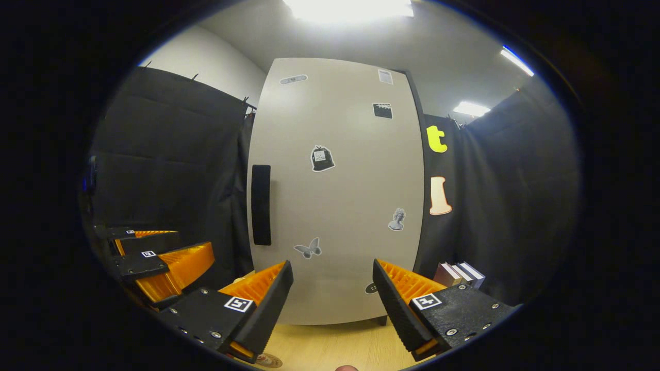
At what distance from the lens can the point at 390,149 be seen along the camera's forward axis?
27.9cm

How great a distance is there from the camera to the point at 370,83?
27.5 centimetres

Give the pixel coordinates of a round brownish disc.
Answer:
[270,360]

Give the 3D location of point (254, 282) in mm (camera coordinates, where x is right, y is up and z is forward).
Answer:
(-53, -73, 88)

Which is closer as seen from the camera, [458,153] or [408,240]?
[408,240]

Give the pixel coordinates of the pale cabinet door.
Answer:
(340, 196)

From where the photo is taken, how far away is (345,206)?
25.6 cm

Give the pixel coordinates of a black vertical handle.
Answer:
(261, 204)

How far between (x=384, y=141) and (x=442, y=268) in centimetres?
53.2

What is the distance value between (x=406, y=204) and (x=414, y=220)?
4.4cm

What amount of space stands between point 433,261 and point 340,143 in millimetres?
949

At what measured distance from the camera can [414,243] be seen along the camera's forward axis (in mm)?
289

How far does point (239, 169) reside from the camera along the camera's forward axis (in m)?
0.782

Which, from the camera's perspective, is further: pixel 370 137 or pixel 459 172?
pixel 459 172

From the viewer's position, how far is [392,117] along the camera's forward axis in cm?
28.2

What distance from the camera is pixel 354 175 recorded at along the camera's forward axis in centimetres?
26.3

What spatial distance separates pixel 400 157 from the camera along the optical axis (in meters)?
0.284

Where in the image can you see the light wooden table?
[335, 345]

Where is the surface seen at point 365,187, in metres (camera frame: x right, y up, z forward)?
(0.058, 0.004, 0.267)

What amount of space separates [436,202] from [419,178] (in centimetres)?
76.6
